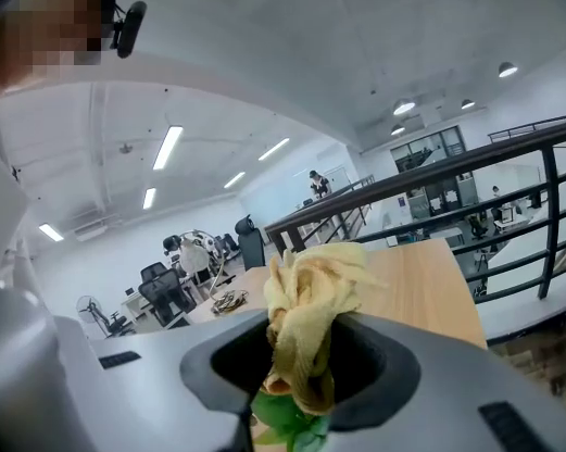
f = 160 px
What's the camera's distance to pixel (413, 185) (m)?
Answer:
0.536m
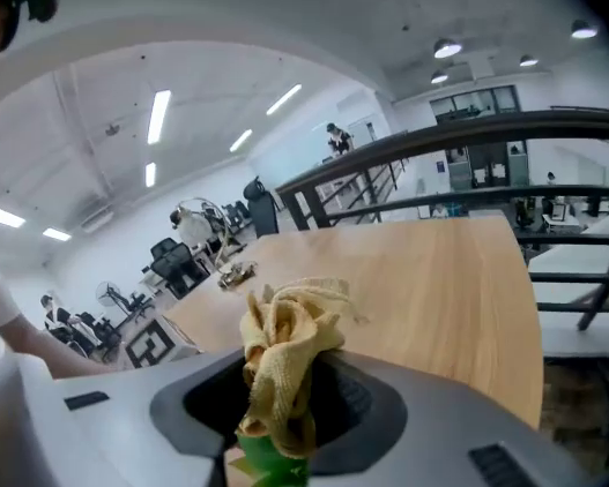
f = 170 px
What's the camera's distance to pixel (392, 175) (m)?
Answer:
2.773m
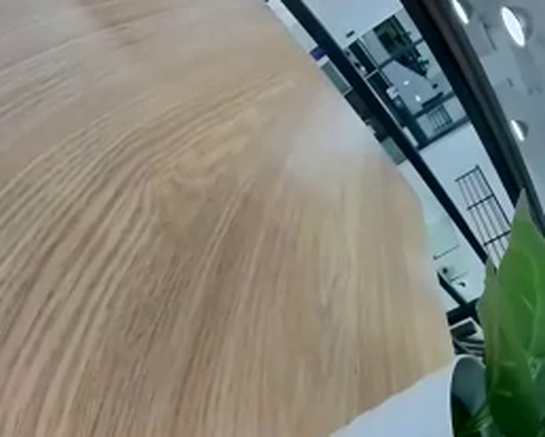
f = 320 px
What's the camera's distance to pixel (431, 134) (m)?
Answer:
7.791m
